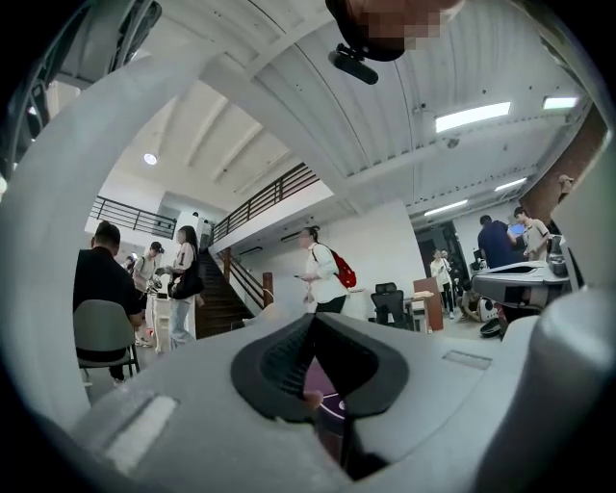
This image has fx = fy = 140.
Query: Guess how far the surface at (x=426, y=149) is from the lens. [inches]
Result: 63.2 inches
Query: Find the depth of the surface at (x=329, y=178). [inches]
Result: 80.0 inches
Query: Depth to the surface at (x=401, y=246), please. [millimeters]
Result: 2735 millimeters
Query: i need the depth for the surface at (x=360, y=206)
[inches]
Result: 117.5 inches
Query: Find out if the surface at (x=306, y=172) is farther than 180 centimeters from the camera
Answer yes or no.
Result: yes
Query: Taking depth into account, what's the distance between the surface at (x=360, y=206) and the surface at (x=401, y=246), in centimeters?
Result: 122.6 centimeters
